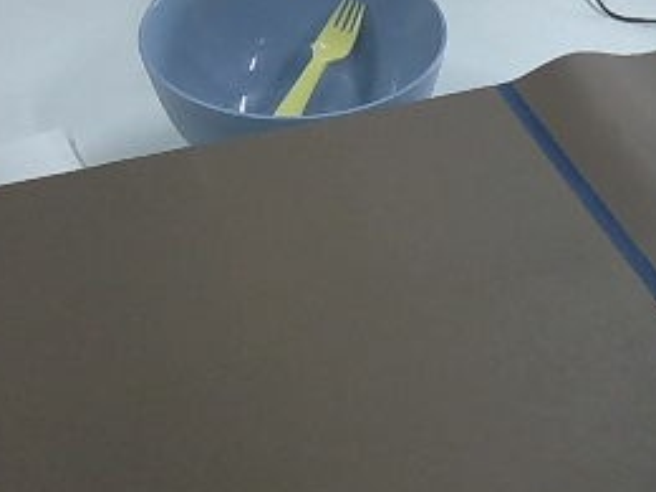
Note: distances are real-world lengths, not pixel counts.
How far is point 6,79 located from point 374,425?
494mm

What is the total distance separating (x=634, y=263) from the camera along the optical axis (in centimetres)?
58.0

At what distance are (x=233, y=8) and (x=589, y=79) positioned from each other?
10.18 inches

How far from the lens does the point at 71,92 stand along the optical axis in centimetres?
87.3

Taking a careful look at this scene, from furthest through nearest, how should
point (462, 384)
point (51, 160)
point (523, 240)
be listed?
point (51, 160) → point (523, 240) → point (462, 384)

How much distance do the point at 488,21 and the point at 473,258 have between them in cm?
40.0

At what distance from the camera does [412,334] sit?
21.59 inches

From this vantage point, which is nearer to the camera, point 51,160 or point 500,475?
point 500,475

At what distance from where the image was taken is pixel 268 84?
2.668ft

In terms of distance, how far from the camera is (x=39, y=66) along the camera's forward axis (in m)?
0.898

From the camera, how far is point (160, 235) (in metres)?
0.602

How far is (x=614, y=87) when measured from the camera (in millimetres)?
686

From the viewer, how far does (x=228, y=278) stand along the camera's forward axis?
0.578 m

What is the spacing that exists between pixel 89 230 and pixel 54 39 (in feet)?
1.190

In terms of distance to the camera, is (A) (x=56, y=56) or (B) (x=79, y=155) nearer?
(B) (x=79, y=155)

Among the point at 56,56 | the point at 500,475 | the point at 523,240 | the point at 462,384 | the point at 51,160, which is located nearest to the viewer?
the point at 500,475

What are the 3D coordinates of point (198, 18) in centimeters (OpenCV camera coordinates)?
(-8.6, -15.1, 78.9)

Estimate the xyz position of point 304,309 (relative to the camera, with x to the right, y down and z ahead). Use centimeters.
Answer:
(-1.1, 3.0, 56.3)

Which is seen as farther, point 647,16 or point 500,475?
point 647,16

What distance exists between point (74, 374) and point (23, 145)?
1.093 ft

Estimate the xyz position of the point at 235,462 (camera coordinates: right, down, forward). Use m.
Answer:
(-0.038, 0.090, 0.499)

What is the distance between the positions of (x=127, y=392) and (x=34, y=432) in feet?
0.136

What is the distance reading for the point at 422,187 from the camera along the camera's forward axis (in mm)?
625
